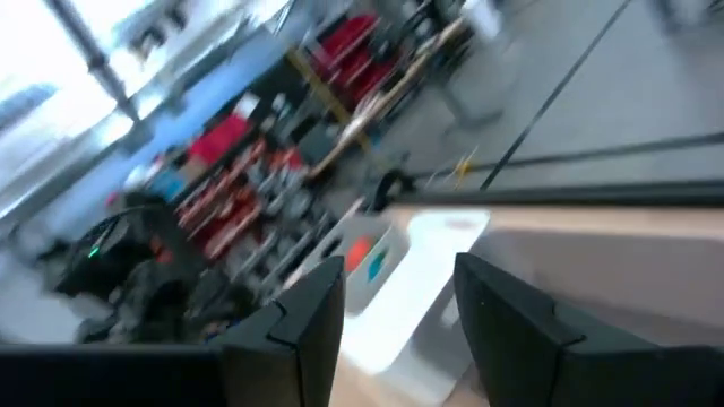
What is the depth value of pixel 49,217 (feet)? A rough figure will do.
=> 12ft
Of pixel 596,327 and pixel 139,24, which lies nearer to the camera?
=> Pixel 596,327
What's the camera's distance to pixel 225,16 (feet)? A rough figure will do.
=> 12ft
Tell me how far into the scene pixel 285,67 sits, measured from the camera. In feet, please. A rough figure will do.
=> 13ft
